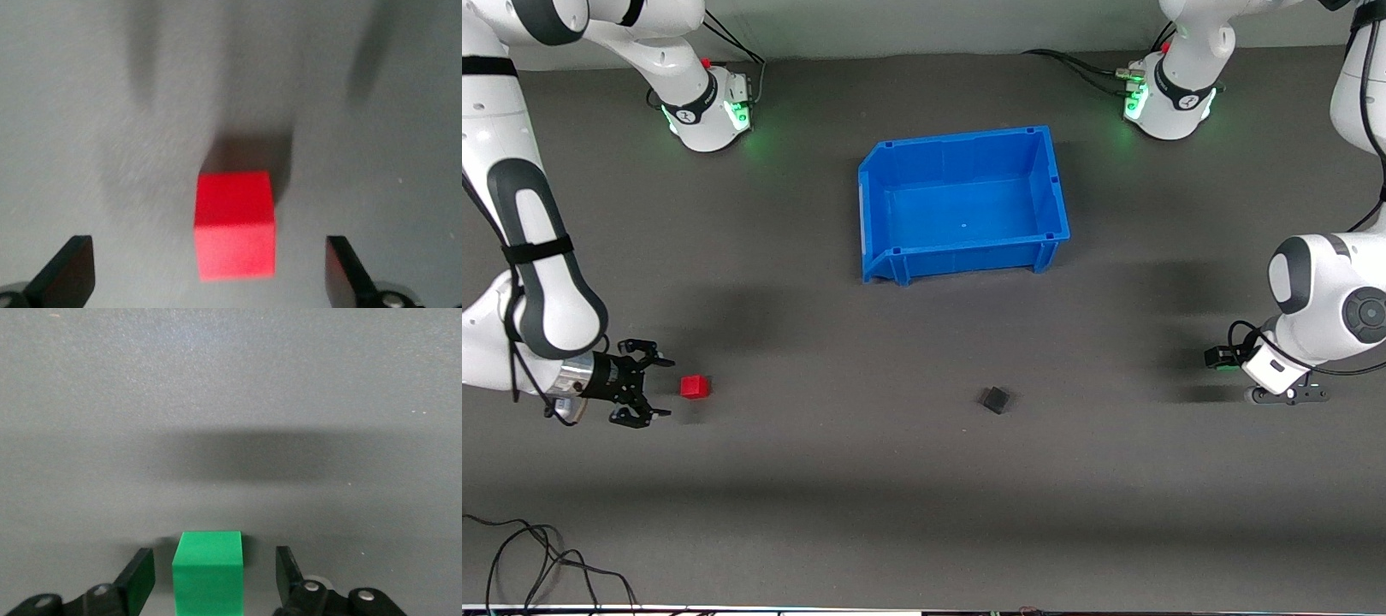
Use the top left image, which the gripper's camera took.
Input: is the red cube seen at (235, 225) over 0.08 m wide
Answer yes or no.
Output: No.
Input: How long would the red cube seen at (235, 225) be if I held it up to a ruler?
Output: Probably 0.048 m.
